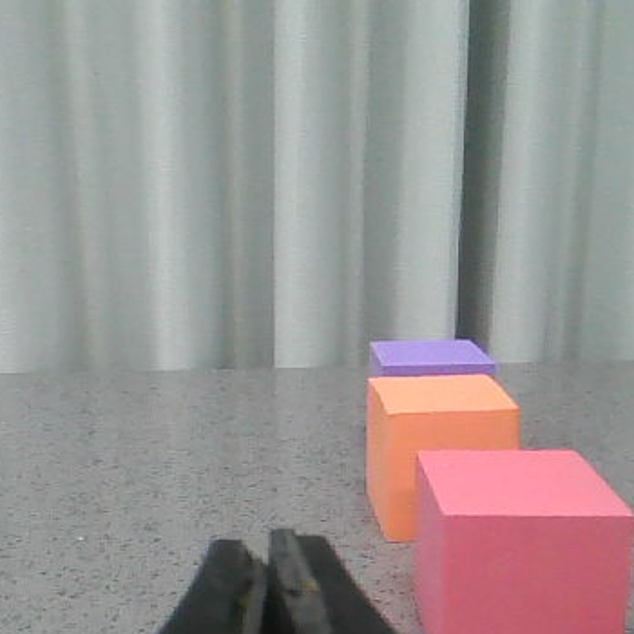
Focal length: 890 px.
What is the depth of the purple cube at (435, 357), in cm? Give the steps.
Actual span: about 6.4 cm
Edge pixels: (370, 359), (487, 356)
Span in the image = sqrt((487 - 370)^2 + (359 - 356)^2) = 117 px
Depth = focal length * actual span / span in the image = 890 * 6.4 / 117 = 48.7 cm
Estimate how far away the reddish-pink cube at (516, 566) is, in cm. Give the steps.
Actual span: about 7.4 cm
Edge pixels: (417, 566), (631, 566)
Span in the image = 631 - 417 = 214 px
Depth = focal length * actual span / span in the image = 890 * 7.4 / 214 = 30.8 cm
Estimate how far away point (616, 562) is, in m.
0.285
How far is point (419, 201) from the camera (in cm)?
69.9
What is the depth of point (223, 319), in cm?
74.4
